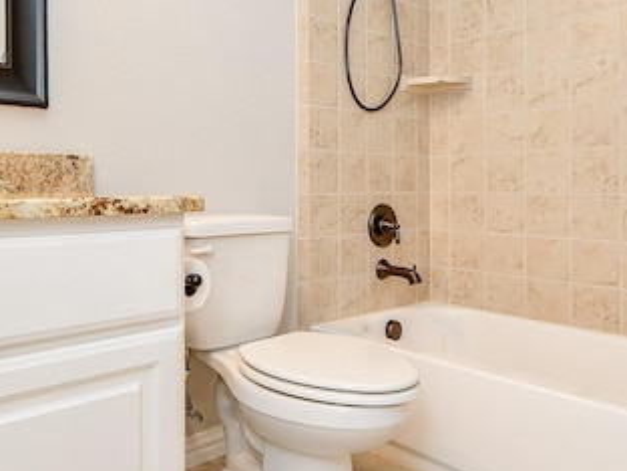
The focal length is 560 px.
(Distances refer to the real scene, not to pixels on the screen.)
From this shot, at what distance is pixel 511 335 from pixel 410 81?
1.01 metres

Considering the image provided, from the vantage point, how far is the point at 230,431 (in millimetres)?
1679

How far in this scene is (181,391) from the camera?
3.47ft

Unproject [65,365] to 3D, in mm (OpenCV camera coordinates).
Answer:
(-402, 206, 890)

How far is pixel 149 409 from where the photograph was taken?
1.01m

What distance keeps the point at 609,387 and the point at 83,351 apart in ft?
5.52

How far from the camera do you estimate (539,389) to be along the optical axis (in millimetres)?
1519

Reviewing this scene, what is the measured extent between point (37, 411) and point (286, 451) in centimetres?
69

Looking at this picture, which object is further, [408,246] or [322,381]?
[408,246]

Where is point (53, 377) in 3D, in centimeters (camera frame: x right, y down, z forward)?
(-42, 22, 88)

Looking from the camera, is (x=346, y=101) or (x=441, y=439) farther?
(x=346, y=101)

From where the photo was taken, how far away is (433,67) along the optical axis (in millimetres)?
2403

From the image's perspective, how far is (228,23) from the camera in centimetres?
172

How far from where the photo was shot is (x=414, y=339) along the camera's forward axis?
224 cm

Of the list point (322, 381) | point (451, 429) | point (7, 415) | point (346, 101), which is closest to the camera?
point (7, 415)

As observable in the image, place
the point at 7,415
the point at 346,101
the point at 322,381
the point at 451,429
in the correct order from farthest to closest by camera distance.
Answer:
1. the point at 346,101
2. the point at 451,429
3. the point at 322,381
4. the point at 7,415

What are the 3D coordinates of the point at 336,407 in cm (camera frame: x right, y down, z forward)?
(4, 36, 123)

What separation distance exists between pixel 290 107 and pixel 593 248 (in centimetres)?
115

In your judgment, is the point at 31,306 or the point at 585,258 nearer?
the point at 31,306

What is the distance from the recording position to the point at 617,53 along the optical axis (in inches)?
76.7

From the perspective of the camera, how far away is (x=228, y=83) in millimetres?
1736

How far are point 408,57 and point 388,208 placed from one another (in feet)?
2.07

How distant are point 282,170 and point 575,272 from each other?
110cm
